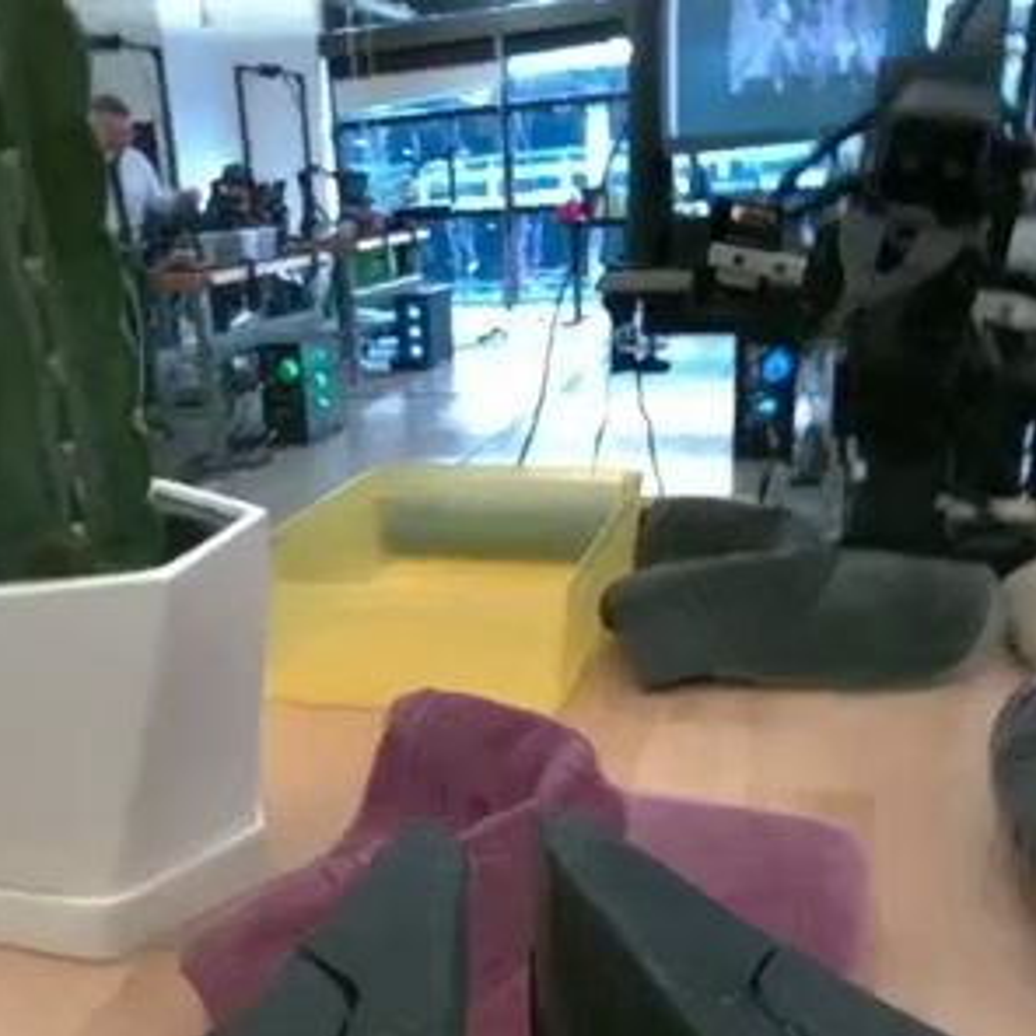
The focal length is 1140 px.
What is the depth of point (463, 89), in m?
4.60
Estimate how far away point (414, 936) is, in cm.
7.7
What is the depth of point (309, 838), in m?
0.47
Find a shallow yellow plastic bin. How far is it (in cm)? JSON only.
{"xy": [428, 614], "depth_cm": 54.1}
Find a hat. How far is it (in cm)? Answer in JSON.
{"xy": [747, 607], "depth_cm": 56.7}
